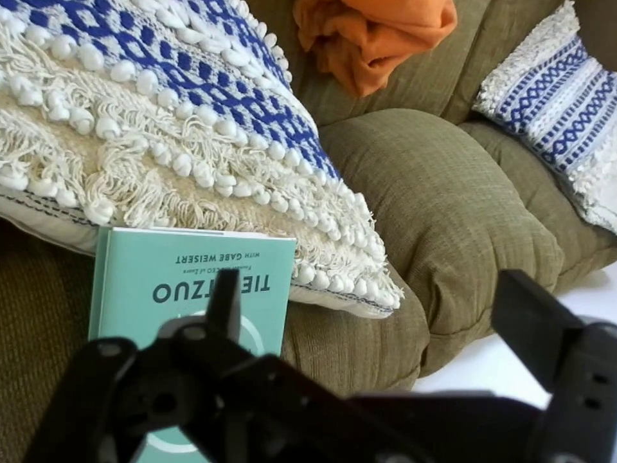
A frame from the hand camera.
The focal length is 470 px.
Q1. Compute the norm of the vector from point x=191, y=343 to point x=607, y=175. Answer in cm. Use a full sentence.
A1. The distance separating point x=191, y=343 and point x=607, y=175 is roughly 141 centimeters.

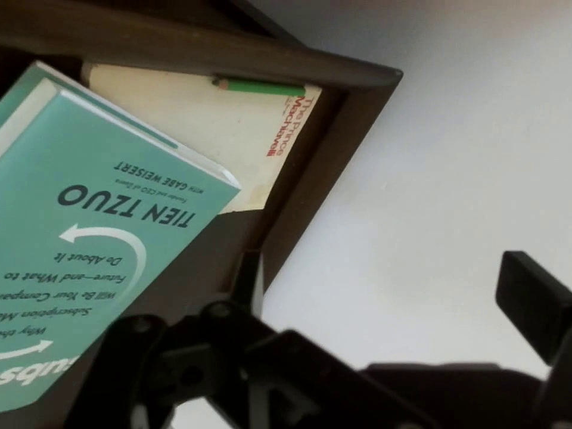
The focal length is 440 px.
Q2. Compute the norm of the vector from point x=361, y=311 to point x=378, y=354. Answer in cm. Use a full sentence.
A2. The distance separating point x=361, y=311 and point x=378, y=354 is roughly 5 centimeters.

